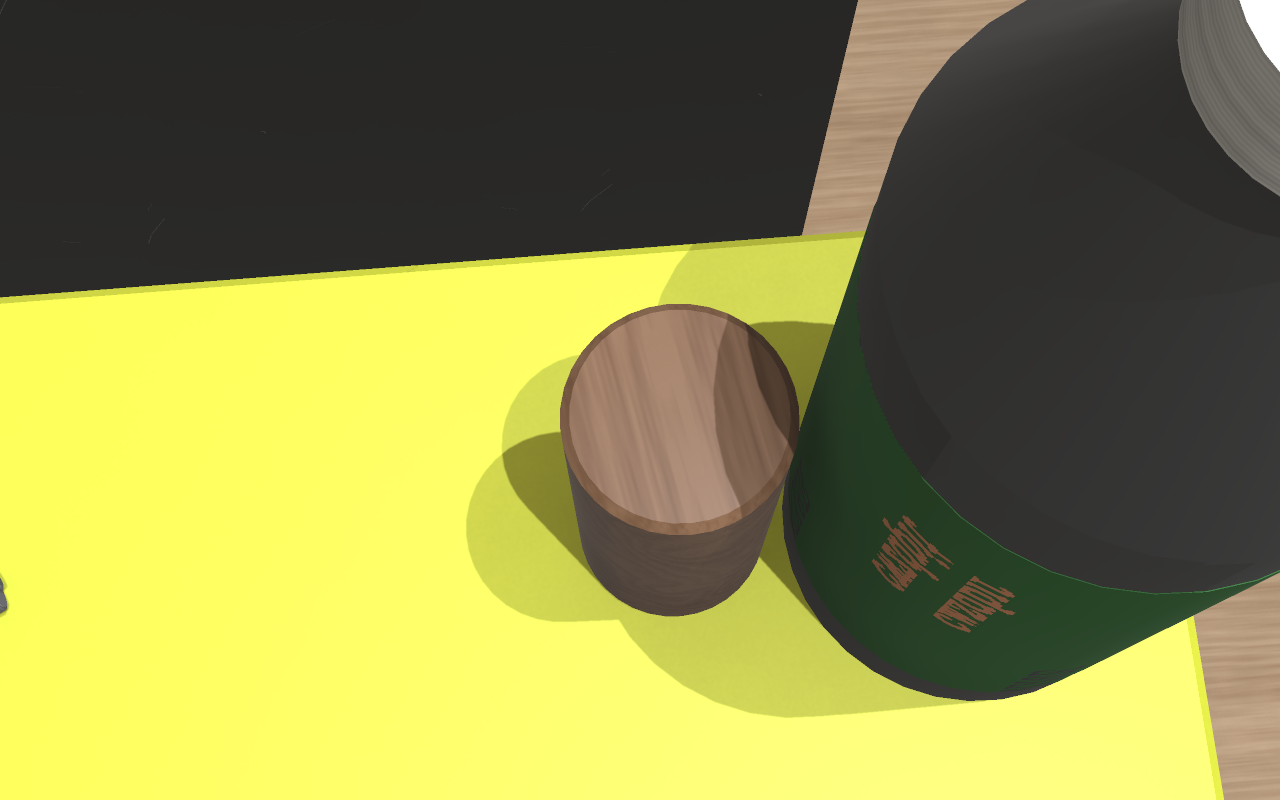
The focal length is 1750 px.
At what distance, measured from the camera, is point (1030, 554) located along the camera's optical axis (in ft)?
0.624

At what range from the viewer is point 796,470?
0.280 meters

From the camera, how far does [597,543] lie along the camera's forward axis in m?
0.268

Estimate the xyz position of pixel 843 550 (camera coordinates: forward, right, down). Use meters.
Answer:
(0.254, 0.030, 0.022)

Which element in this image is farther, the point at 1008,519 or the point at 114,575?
the point at 114,575

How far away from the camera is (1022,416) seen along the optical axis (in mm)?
169

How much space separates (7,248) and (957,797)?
683 millimetres

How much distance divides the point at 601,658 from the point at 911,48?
1051 millimetres

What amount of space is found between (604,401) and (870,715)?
0.094 metres

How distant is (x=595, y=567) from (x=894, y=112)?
3.366ft

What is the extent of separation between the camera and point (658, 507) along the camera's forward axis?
0.768 feet

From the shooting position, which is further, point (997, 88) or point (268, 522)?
point (268, 522)

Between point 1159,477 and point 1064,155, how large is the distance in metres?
0.032

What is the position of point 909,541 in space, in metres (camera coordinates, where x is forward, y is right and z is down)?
(0.218, 0.034, 0.018)

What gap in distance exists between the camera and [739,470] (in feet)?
0.772

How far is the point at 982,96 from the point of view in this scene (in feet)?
0.568

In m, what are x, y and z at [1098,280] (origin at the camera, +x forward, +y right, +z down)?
(0.156, 0.041, -0.011)

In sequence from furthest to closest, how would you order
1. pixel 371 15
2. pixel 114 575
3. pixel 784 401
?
pixel 371 15
pixel 114 575
pixel 784 401

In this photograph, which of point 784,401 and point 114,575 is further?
point 114,575

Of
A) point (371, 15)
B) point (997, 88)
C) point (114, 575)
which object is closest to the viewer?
point (997, 88)

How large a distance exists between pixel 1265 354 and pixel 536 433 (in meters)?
0.179

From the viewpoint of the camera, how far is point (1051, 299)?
0.161 metres

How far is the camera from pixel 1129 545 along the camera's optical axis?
17.3 centimetres
